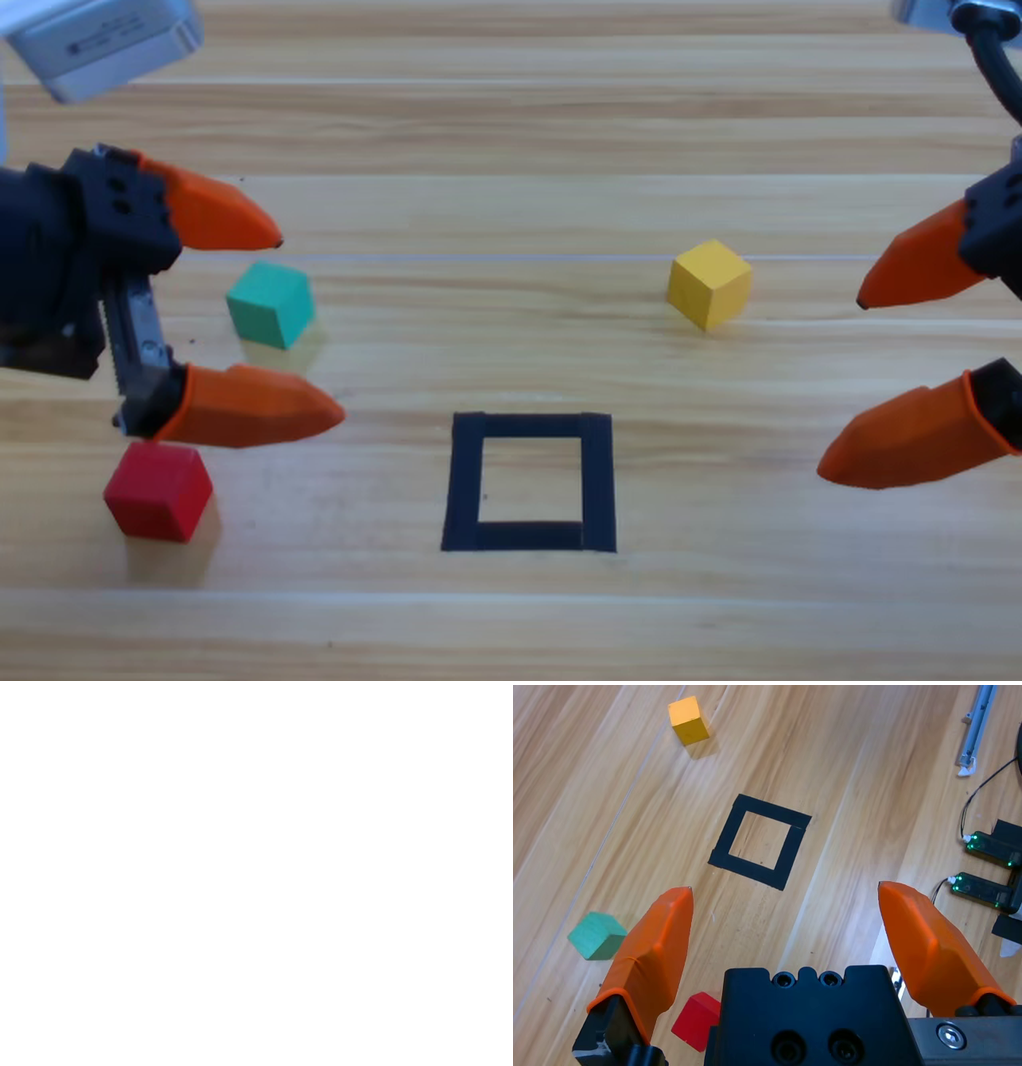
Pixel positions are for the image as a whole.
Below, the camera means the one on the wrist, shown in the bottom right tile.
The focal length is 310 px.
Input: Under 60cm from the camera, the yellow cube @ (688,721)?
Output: yes
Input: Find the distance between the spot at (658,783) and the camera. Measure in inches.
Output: 17.2
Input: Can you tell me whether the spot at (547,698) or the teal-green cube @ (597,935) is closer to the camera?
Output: teal-green cube @ (597,935)
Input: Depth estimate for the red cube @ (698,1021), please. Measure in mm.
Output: 315
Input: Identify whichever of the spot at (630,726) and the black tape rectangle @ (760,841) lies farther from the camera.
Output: spot at (630,726)
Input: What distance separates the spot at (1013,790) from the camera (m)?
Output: 0.363
